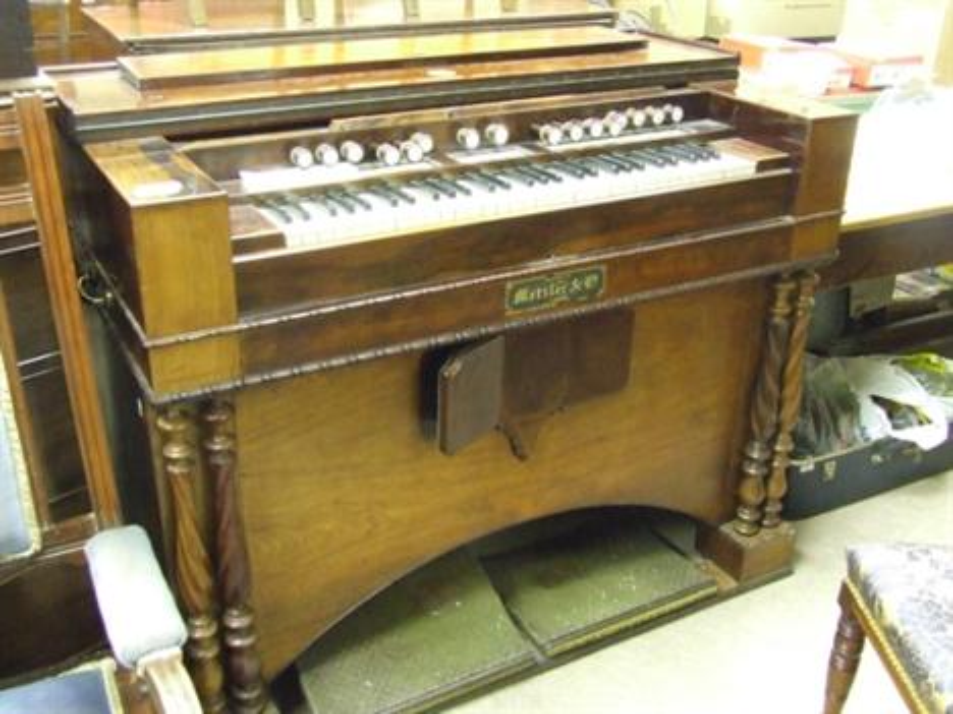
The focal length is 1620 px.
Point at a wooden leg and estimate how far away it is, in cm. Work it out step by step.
Location: (756, 462)
Edge pixels: (744, 580), (789, 275)
Span in the image = sqrt((789 - 744)^2 + (580 - 275)^2) = 308 px
Actual span: about 57.0 cm
Depth = focal length * actual span / span in the image = 1620 * 57.0 / 308 = 299.8 cm
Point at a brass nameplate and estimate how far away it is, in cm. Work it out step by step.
Location: (556, 289)
Edge pixels: (508, 300), (603, 279)
Span in the image = sqrt((603 - 508)^2 + (300 - 279)^2) = 97 px
Actual span: about 15.0 cm
Depth = focal length * actual span / span in the image = 1620 * 15.0 / 97 = 250.5 cm
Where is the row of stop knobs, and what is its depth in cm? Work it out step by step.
Location: (489, 137)
Edge pixels: (290, 157), (681, 112)
Span in the image = sqrt((681 - 290)^2 + (157 - 112)^2) = 394 px
Actual span: about 62.1 cm
Depth = focal length * actual span / span in the image = 1620 * 62.1 / 394 = 255.3 cm
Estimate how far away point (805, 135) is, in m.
2.633
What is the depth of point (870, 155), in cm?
329.0
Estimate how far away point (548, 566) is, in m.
3.025
